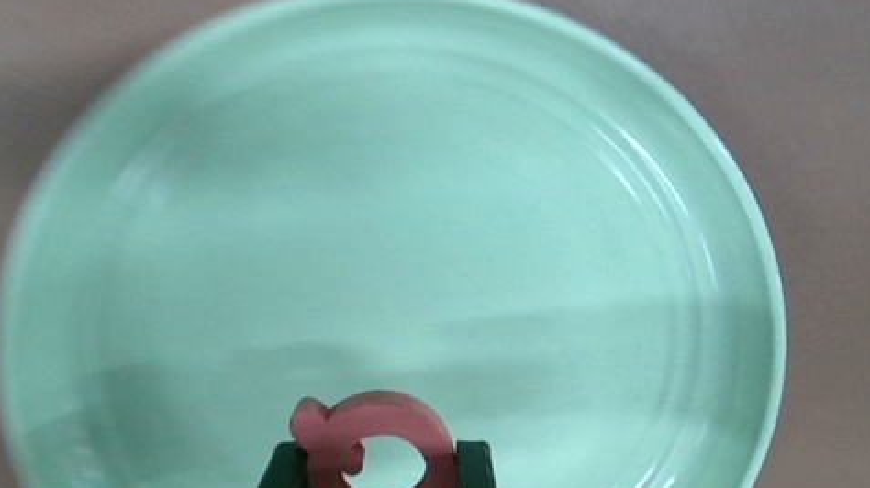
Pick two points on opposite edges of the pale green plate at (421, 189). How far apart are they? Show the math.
True size ≈ 18.5 cm
Opposite edges: (1, 275), (776, 268)
Size in the image = √((776 - 1)² + (275 - 268)²) = 775 px
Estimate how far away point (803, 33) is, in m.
0.185
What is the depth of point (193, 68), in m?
0.163
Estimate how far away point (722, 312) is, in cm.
18.8
